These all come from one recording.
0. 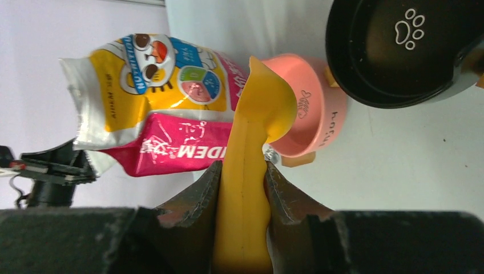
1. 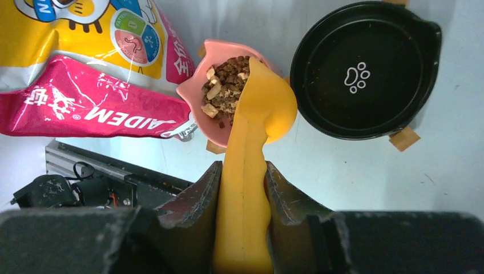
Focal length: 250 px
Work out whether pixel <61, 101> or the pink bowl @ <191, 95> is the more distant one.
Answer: The pink bowl @ <191, 95>.
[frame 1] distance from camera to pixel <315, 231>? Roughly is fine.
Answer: 4 centimetres.
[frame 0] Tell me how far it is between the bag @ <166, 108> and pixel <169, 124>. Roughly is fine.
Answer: 2 centimetres.
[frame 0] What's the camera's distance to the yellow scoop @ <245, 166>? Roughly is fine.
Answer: 12 centimetres.
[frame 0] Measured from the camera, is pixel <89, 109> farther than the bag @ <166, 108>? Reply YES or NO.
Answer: NO.
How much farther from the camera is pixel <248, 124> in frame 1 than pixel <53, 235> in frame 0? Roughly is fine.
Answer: 12 centimetres.
